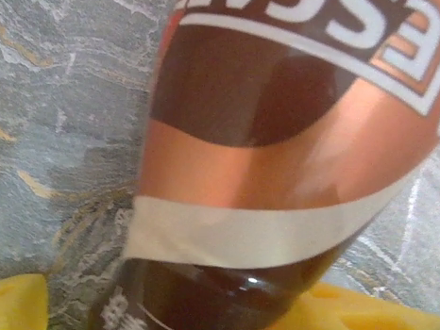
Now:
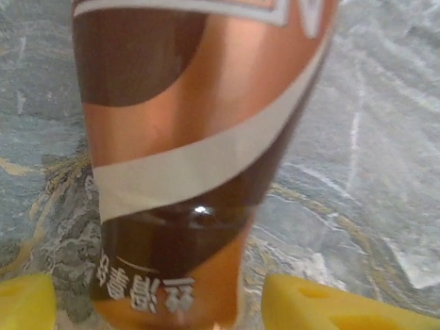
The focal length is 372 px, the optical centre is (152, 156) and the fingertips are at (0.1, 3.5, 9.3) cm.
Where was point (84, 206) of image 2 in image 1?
[111, 242]
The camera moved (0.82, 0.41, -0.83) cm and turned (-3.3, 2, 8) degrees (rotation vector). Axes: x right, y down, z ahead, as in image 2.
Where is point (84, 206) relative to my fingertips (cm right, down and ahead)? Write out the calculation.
In image 1: (111, 242)
Lens distortion: small
Without the rotation = (111, 242) rotated by (3.3, -2, -8) degrees = (109, 226)
Parallax in x = 109 - 84 = 25 px
Pixels from centre = 109 - 152 = -43 px
Depth = (focal length * move right - pixels from centre * move ahead) / parallax = (372 * 0.82 - (-43) * (-0.83)) / 25 = (305.04 - 35.69) / 25 = 269.35 / 25 = 10.8 cm
Right of the camera = (x - centre x) * depth / focal length = (84 - 152) * 10.8 / 372 = -2.0 cm
Down from the camera = (y - centre y) * depth / focal length = (206 - 156) * 10.8 / 372 = 1.5 cm
Offset = (right, down, depth) - fingertips = (-2.0, 1.5, 10.8) - (0.1, 3.5, 9.3) = (-2.1, -2.0, 1.5) cm
Between the fingers? no
